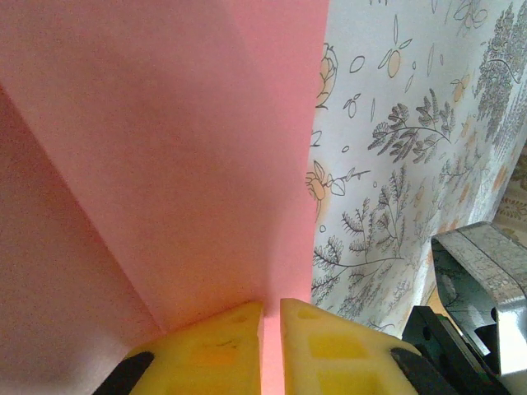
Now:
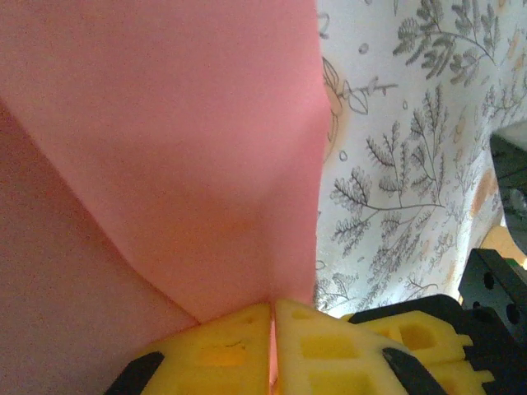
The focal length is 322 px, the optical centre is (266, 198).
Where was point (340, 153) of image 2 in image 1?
[320, 227]
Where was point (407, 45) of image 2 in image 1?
[379, 141]
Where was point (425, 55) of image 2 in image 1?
[393, 146]
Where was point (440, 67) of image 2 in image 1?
[405, 152]
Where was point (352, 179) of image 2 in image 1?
[328, 245]
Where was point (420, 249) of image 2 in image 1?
[380, 296]
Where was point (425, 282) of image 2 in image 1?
[383, 323]
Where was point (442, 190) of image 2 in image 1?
[402, 245]
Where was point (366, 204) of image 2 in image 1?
[337, 263]
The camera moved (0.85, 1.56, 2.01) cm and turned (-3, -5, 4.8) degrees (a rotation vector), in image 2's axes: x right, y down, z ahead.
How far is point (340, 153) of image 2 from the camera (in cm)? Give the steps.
In image 1: (320, 227)
Lens distortion: small
Without the rotation = (320, 227) rotated by (3, 5, -4.8) degrees = (351, 205)
Shift in y = 205 - 153 = 52 px
Pixels from centre = 205 - 198 = 7 px
Depth = (focal length · move down - pixels from centre · move ahead) / shift = (322 · 1.56 - 7 · 2.01) / 52 = (502.32 - 14.07) / 52 = 488.25 / 52 = 9.4 cm
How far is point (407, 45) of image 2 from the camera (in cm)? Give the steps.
In image 1: (379, 141)
Lens distortion: small
Without the rotation = (379, 141) rotated by (3, 5, -4.8) degrees = (407, 110)
Shift in y = 110 - 45 = 65 px
Pixels from centre = 110 - 198 = -88 px
Depth = (focal length · move down - pixels from centre · move ahead) / shift = (322 · 1.56 - (-88) · 2.01) / 65 = (502.32 - (-176.88)) / 65 = 679.2 / 65 = 10.4 cm
